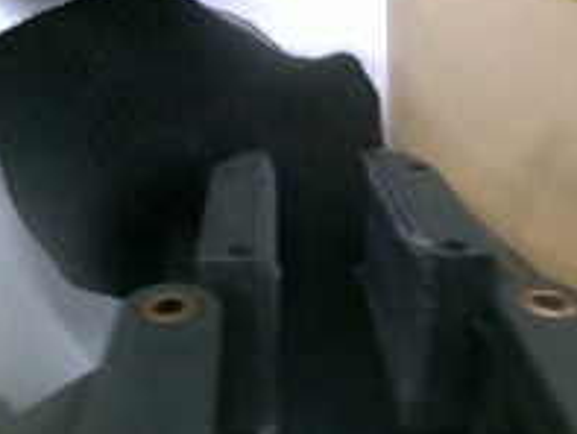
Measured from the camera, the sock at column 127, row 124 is 12.5 cm away.
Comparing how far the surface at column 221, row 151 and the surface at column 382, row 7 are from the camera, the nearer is the surface at column 221, row 151.
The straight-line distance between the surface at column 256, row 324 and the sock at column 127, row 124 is 6.7 cm.
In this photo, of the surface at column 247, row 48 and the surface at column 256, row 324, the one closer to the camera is the surface at column 256, row 324.
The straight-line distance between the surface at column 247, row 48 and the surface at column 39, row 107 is 5.1 cm.
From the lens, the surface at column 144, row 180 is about 10.9 cm away.
